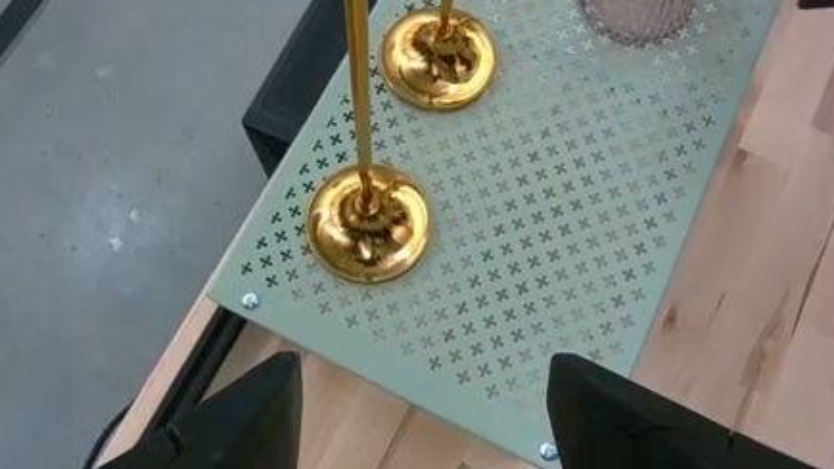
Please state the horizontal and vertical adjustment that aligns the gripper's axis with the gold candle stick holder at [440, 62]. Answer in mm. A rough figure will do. 27 to the right, 47 up
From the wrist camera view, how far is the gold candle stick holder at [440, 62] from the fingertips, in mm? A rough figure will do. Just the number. 278
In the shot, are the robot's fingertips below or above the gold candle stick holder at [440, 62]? below
